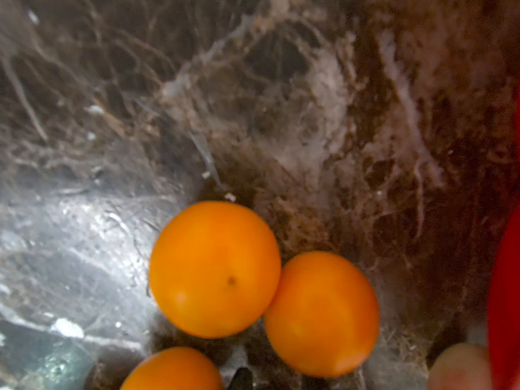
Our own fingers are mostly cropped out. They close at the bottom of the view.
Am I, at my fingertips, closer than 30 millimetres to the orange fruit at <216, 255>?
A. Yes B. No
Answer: B.
